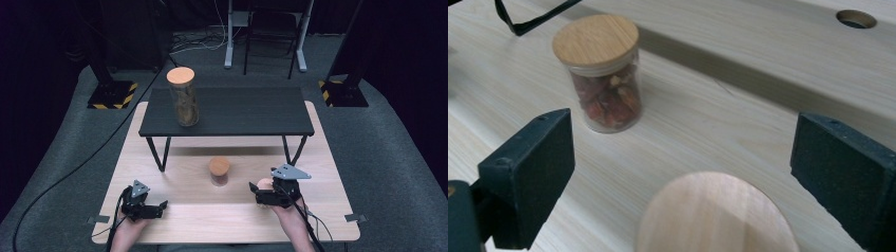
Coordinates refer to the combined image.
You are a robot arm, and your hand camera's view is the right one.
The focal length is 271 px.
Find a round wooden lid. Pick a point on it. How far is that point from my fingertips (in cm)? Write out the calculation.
Where the fingertips would meet: at (678, 121), depth ≈ 11.2 cm
Round wooden lid: at (716, 220), depth ≈ 11.7 cm
Ahead = object depth - fingertip depth = 11.7 - 11.2 = 0.5 cm
Right of the fingertips ≈ 1.7 cm
Down from the fingertips ≈ 4.3 cm
Straight-line distance = √(ahead² + right² + down²) = √(0.5² + 1.7² + 4.3²) = 4.7 cm
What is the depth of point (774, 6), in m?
0.397
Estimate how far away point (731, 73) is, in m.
0.305
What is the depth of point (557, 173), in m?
0.078
